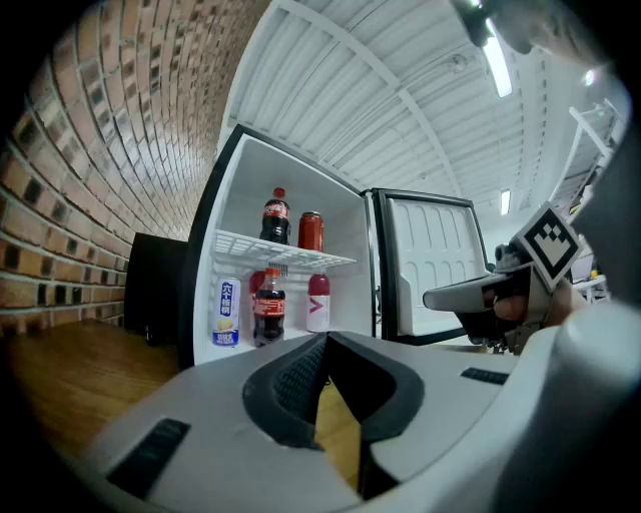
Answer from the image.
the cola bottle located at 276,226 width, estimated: 6 cm
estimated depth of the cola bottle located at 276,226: 32 cm
